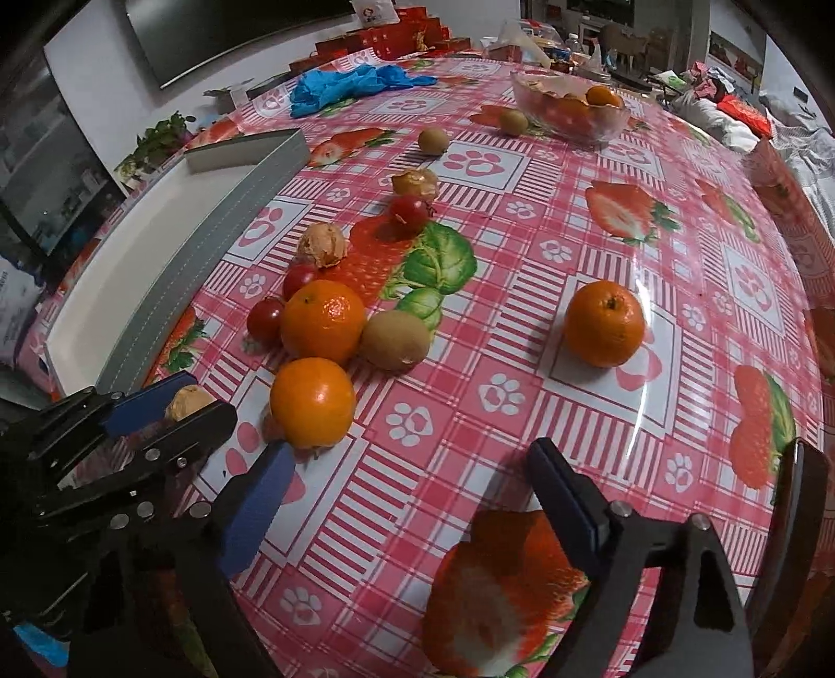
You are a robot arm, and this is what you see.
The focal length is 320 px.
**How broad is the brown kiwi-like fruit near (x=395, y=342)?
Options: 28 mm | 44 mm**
28 mm

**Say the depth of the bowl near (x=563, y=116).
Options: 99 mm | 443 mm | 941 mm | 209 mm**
209 mm

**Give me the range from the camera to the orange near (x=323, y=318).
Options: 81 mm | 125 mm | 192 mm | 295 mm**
125 mm

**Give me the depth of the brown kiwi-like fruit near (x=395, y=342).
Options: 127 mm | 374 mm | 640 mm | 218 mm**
127 mm

